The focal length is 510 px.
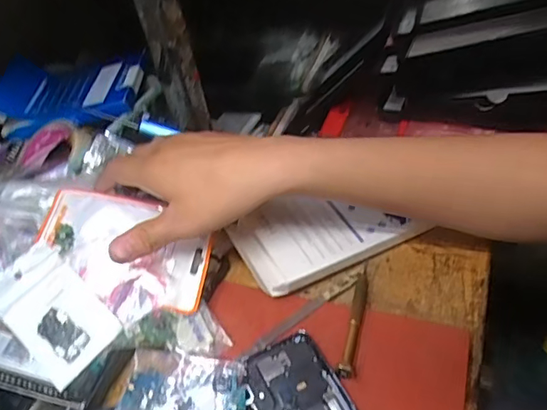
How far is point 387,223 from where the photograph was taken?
433 mm

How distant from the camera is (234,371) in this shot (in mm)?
354

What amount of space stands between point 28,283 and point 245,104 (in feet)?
1.67

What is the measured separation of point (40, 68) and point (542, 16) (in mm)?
577

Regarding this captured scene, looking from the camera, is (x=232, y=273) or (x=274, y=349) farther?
(x=232, y=273)

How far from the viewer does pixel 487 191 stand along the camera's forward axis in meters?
0.36

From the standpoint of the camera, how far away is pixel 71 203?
41.8cm

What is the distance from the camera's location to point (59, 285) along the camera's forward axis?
0.38m

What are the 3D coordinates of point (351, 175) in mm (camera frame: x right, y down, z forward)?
(54, -20, 351)

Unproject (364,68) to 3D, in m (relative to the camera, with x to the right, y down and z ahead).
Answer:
(0.124, -0.186, 0.695)

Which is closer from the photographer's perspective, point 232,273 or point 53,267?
point 53,267

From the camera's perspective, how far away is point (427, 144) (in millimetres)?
363

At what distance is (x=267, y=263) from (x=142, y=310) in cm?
10.7

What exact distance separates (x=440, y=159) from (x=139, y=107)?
1.065 feet

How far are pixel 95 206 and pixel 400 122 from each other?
0.38 m

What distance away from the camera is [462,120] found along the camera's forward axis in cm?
57.1

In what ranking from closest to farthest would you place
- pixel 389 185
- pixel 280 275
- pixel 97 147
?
1. pixel 389 185
2. pixel 280 275
3. pixel 97 147

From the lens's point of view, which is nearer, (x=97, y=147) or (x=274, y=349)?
(x=274, y=349)

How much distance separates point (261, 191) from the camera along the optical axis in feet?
1.17

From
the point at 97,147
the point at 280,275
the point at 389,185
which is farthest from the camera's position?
the point at 97,147

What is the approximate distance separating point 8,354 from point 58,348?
0.141 ft

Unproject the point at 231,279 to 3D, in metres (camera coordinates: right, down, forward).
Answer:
(-0.036, 0.064, 0.441)

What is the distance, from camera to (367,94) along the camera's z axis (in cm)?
61.4
